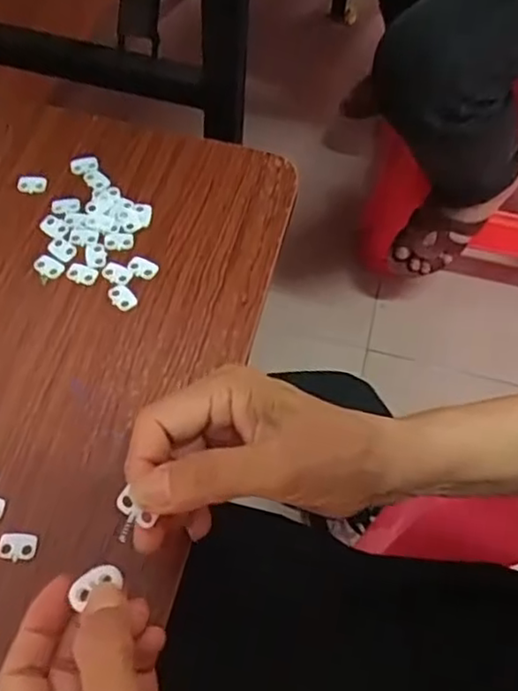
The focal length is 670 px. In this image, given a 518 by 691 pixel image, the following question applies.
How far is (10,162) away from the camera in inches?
18.33

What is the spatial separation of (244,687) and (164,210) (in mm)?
295

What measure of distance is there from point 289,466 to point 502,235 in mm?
813

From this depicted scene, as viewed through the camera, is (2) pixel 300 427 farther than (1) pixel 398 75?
No

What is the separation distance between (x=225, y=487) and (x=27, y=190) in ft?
0.94

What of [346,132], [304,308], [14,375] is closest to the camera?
[14,375]

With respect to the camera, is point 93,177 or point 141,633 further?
point 93,177

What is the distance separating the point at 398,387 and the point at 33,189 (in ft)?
2.16

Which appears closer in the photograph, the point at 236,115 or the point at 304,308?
the point at 236,115

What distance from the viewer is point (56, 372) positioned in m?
0.39

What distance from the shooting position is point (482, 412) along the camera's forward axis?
0.34 m

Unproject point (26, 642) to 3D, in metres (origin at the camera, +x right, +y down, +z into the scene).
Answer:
(-0.096, 0.123, 0.272)

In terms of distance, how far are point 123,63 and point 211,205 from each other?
7.89 inches

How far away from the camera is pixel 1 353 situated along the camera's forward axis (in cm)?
39.1

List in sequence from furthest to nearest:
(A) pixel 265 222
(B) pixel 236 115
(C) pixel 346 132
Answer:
(C) pixel 346 132
(B) pixel 236 115
(A) pixel 265 222

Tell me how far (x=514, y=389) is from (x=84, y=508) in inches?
32.64

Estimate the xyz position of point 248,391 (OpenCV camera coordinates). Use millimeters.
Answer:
(-5, 21, 297)

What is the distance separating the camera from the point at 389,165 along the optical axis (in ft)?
4.15

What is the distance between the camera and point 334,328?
1.04 meters

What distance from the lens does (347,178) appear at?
125.6 centimetres

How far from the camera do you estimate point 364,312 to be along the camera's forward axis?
3.487 ft

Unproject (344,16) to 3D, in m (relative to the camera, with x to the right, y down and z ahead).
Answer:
(0.181, -0.698, 1.450)

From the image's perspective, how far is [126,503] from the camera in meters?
0.27
